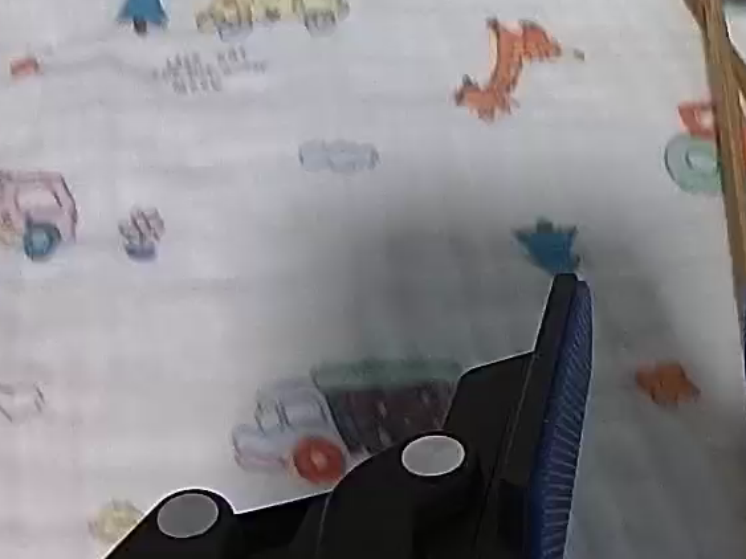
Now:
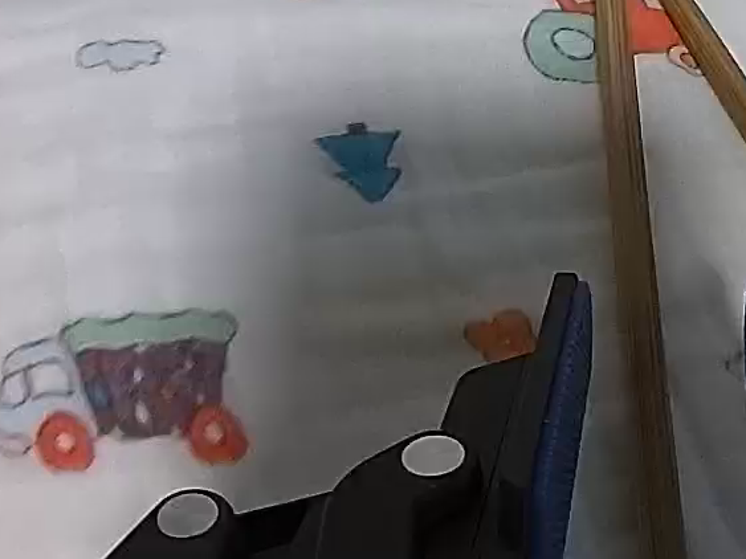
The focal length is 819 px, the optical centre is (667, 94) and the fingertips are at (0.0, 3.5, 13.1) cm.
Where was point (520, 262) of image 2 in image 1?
[672, 330]
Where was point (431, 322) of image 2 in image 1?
[611, 371]
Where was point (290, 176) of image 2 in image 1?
[494, 260]
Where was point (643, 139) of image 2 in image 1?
out of view
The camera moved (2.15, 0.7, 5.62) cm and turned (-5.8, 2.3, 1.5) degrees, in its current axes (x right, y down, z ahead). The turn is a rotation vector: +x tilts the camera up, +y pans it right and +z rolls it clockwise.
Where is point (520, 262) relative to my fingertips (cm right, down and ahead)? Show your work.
Match in image 1: (672, 330)
Lens distortion: small
Corrected for the turn = (672, 330) rotated by (5.8, -2.3, -1.5) degrees = (644, 243)
Parallax in x = 644 - 520 = 124 px
Pixels from centre = 644 - 667 = -23 px
Depth = (focal length × move right - pixels from centre × move ahead) / parallax = (819 × 2.15 - (-23) × 5.62) / 124 = (1760.85 - (-129.26)) / 124 = 1890.11 / 124 = 15.2 cm
Right of the camera = (x - centre x) × depth / focal length = (520 - 667) × 15.2 / 819 = -2.7 cm
Down from the camera = (y - centre y) × depth / focal length = (262 - 94) × 15.2 / 819 = 3.1 cm
Offset = (right, down, depth) - fingertips = (-2.7, 3.1, 15.2) - (0.0, 3.5, 13.1) = (-2.7, -0.4, 2.1) cm
If I closed now, would that point be between the fingertips? no
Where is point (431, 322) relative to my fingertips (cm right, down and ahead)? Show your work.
Match in image 1: (611, 371)
Lens distortion: noticeable, but triangulation still works here
Corrected for the turn = (611, 371) rotated by (5.8, -2.3, -1.5) degrees = (586, 284)
Parallax in x = 586 - 431 = 155 px
Pixels from centre = 586 - 667 = -81 px
Depth = (focal length × move right - pixels from centre × move ahead) / parallax = (819 × 2.15 - (-81) × 5.62) / 155 = (1760.85 - (-455.22)) / 155 = 2216.07 / 155 = 14.3 cm
Right of the camera ≈ -4.4 cm
Down from the camera ≈ 4.2 cm
Offset = (right, down, depth) - fingertips = (-4.4, 4.2, 14.3) - (0.0, 3.5, 13.1) = (-4.4, 0.7, 1.2) cm
If I closed now, would that point be between the fingertips? maybe
